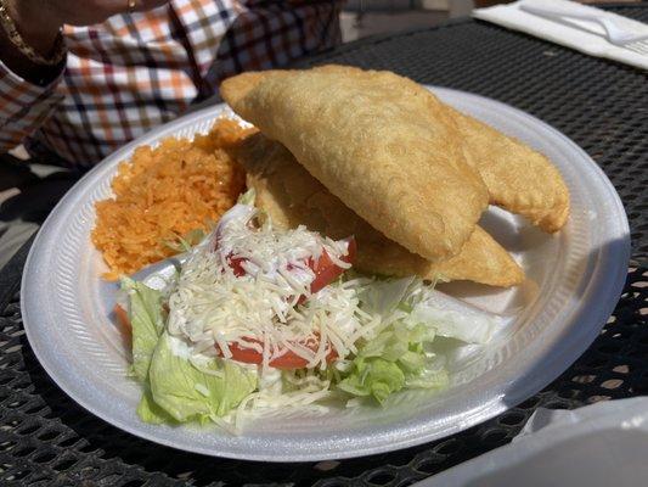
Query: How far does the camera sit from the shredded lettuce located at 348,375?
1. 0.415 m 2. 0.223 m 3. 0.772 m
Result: 1. 0.415 m
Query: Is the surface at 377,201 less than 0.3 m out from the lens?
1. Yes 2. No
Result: 2. No
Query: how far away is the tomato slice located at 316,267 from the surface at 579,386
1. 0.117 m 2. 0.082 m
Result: 1. 0.117 m
